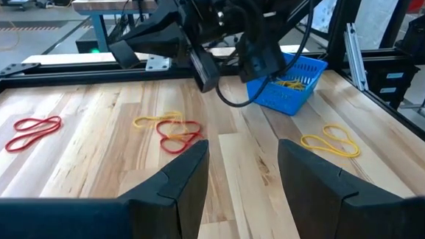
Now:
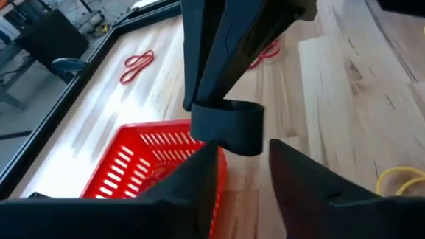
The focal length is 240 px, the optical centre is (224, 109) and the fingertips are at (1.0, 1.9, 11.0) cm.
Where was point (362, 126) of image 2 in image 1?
[275, 211]
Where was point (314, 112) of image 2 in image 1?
[238, 198]
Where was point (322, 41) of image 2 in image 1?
[236, 137]
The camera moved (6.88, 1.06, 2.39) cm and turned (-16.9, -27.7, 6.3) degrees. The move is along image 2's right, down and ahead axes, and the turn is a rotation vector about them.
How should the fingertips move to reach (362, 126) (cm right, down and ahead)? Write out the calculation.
Match in image 1: (275, 211)
Lens distortion: small
Corrected for the turn = (275, 211) rotated by (16.9, 27.7, -6.3) degrees = (422, 135)
Parallax in x = 422 - 362 = 60 px
Pixels from centre = 422 - 224 = 198 px
Depth = (focal length × move right - pixels from centre × move ahead) / parallax = (240 × 6.88 - 198 × 2.39) / 60 = (1651.2 - 473.22) / 60 = 1177.98 / 60 = 19.6 cm
Right of the camera ≈ 11.4 cm
Down from the camera ≈ 1.4 cm
From the fingertips = (right, down, depth) - fingertips = (11.4, 1.4, 19.6) - (1.0, 1.9, 11.0) = (10.4, -0.5, 8.6) cm
Between the fingers? no
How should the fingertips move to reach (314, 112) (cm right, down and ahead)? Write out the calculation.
Match in image 1: (238, 198)
Lens distortion: small
Corrected for the turn = (238, 198) rotated by (16.9, 27.7, -6.3) degrees = (371, 121)
Parallax in x = 371 - 314 = 57 px
Pixels from centre = 371 - 224 = 147 px
Depth = (focal length × move right - pixels from centre × move ahead) / parallax = (240 × 6.88 - 147 × 2.39) / 57 = (1651.2 - 351.33) / 57 = 1299.87 / 57 = 22.8 cm
Right of the camera = (x - centre x) × depth / focal length = (314 - 224) × 22.8 / 240 = 8.6 cm
Down from the camera = (y - centre y) × depth / focal length = (112 - 109) × 22.8 / 240 = 0.3 cm
From the fingertips = (right, down, depth) - fingertips = (8.6, 0.3, 22.8) - (1.0, 1.9, 11.0) = (7.6, -1.6, 11.8) cm
Between the fingers? no
